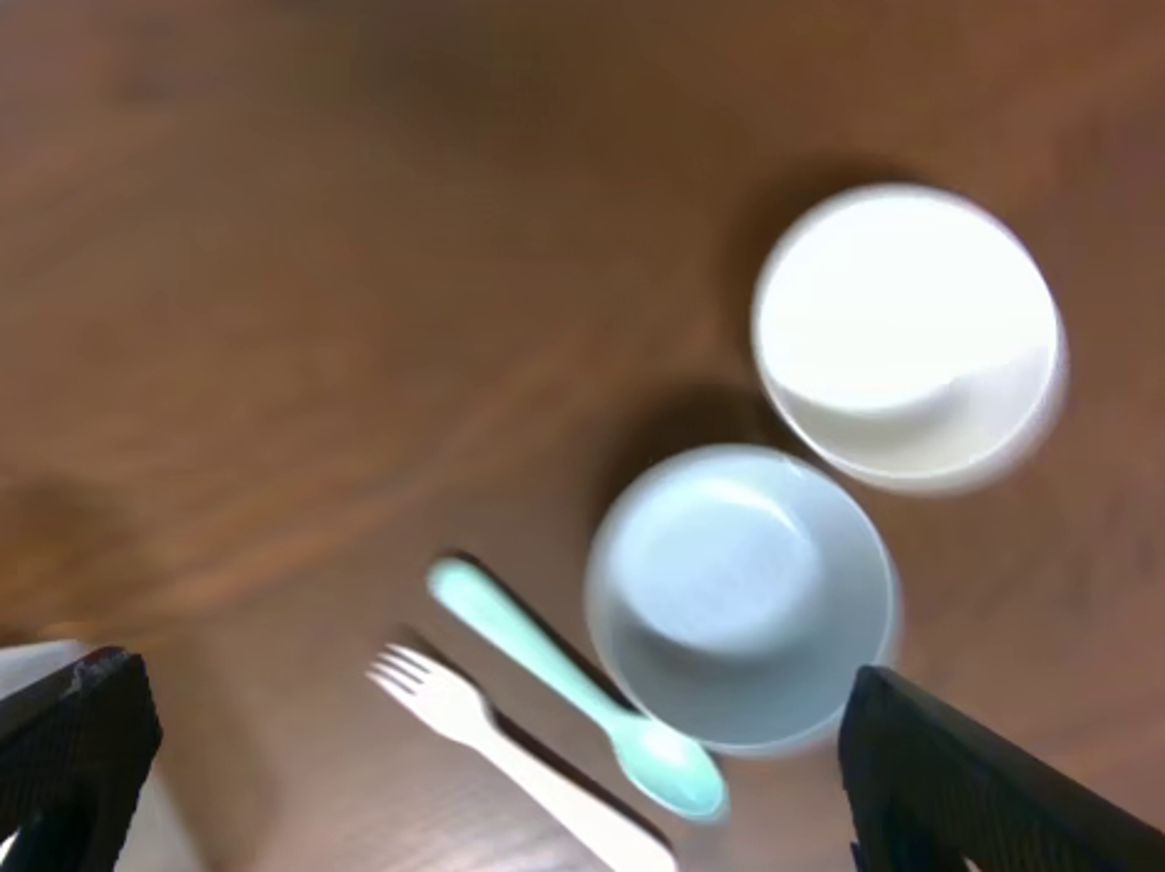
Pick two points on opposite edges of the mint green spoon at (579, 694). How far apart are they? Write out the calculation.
Actual size: about 16.6 cm
Edges: (429, 574), (725, 811)
Apparent size = sqrt((725 - 429)^2 + (811 - 574)^2) = 379 px
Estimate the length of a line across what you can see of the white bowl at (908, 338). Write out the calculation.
Actual size: about 12.4 cm
Edges: (754, 339), (1062, 339)
Apparent size = 1062 - 754 = 308 px
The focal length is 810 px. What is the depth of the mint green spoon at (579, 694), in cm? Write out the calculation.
Distance = focal length * actual size / apparent size = 810 * 16.6 / 379 = 35.5 cm
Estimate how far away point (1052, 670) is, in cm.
35.3
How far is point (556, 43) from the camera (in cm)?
39.4
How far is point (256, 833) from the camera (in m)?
0.373
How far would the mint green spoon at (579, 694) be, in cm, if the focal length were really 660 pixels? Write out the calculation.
Distance = focal length * actual size / apparent size = 660 * 16.6 / 379 = 28.9 cm
